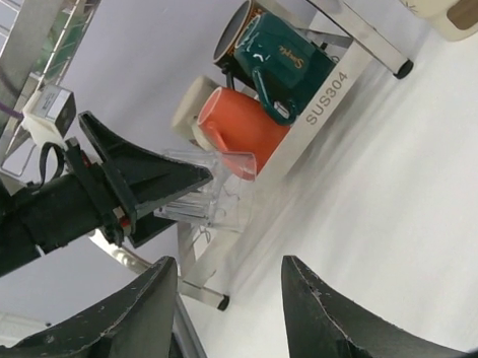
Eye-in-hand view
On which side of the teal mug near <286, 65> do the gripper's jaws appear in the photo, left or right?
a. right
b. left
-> b.
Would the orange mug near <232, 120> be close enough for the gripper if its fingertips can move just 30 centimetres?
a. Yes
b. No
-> b.
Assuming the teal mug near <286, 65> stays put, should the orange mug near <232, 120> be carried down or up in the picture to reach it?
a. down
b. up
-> b.
